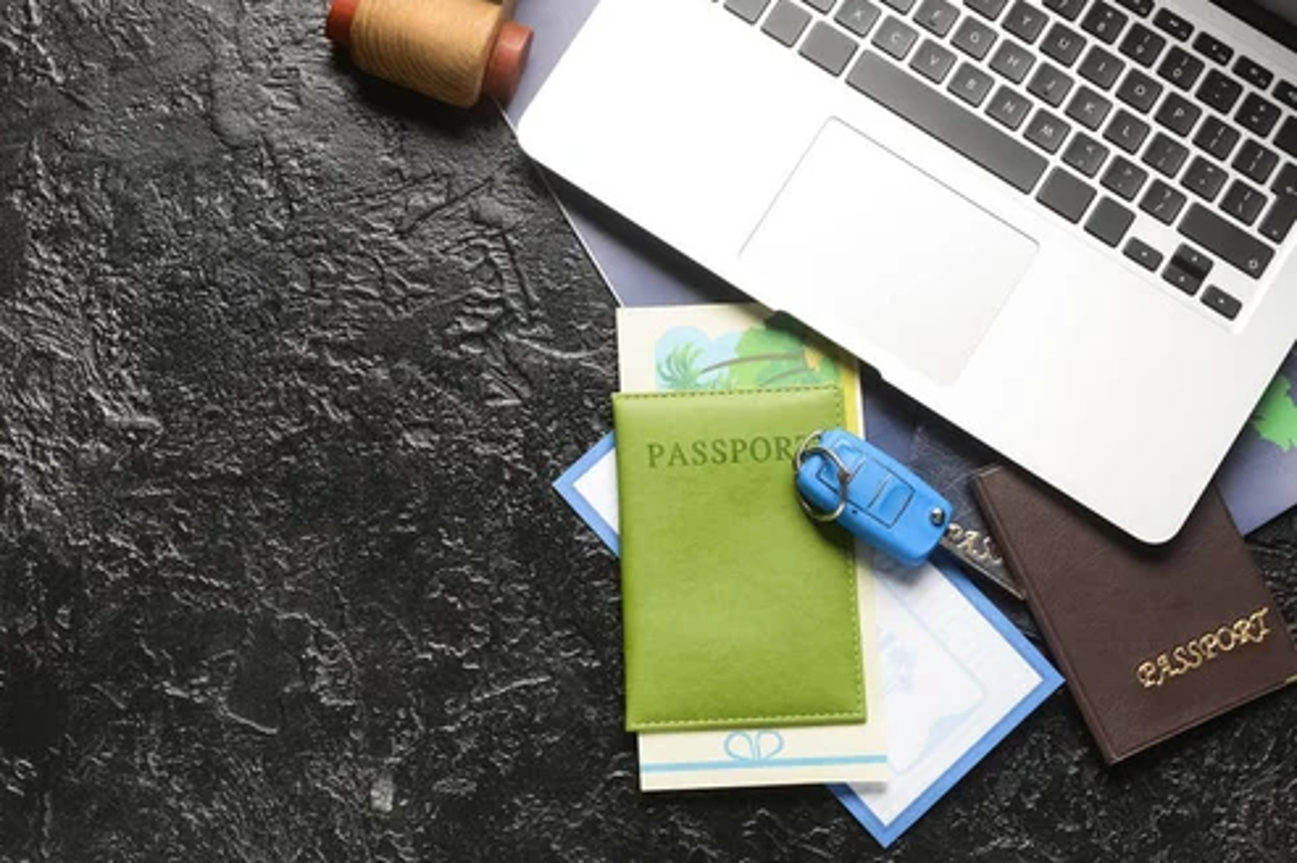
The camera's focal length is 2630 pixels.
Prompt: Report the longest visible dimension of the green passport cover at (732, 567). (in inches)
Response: ~5.6 in

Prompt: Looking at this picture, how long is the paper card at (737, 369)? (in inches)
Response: ~8.0 in

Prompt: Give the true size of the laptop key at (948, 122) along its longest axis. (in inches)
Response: ~3.5 in

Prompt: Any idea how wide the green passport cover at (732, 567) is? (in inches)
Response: ~3.8 in

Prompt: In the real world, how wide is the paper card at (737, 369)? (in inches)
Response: ~4.3 in

